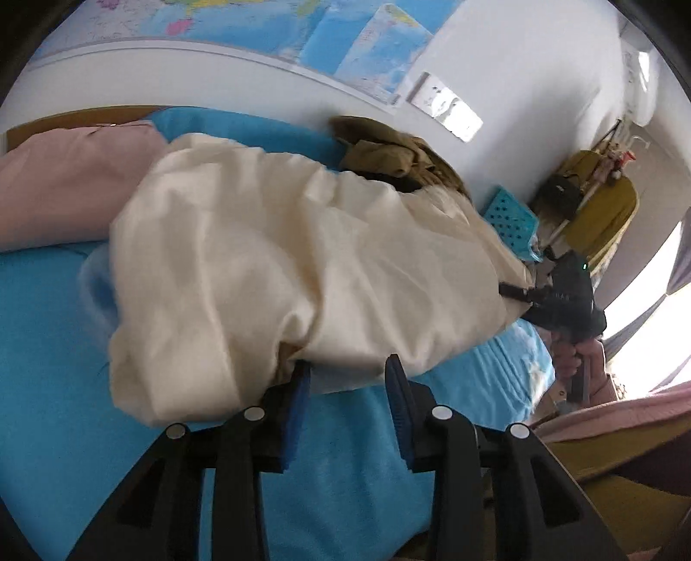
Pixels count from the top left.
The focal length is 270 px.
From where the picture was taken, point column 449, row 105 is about 46.7 cm away.
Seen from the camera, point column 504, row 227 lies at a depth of 82.1 cm.
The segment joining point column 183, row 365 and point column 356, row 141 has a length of 46.9 cm.
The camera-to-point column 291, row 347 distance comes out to 11.0 cm.
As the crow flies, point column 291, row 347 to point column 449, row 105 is 63.7 cm.
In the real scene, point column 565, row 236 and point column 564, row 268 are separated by 98.2 cm, point to point.
